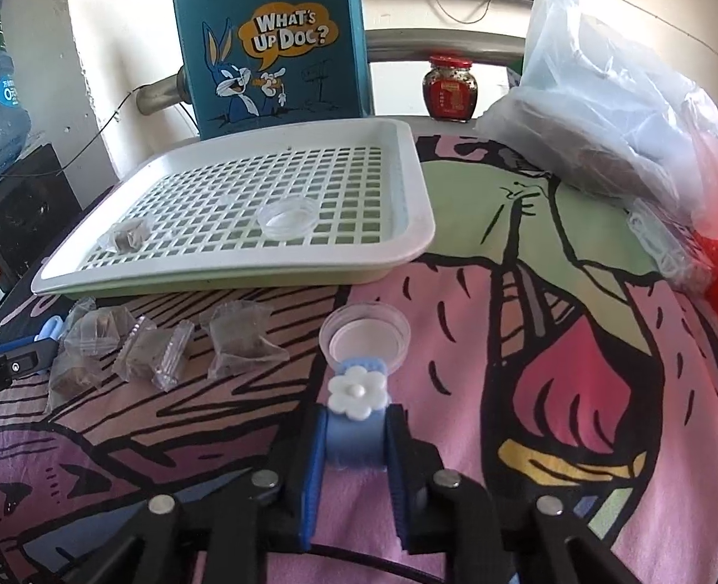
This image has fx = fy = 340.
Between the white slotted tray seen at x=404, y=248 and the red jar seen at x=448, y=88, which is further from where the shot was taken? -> It would be the red jar.
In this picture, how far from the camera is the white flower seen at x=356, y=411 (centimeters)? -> Roughly 11.0 centimeters from the viewpoint.
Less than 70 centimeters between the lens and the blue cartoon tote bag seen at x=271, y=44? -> Yes.
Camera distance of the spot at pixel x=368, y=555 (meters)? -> Close to 0.091 meters.
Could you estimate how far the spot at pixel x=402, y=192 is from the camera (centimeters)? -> 20.6 centimeters from the camera.
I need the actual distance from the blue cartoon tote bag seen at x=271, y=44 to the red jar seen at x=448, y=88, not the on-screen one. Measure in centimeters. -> Roughly 25.6 centimeters in a straight line.
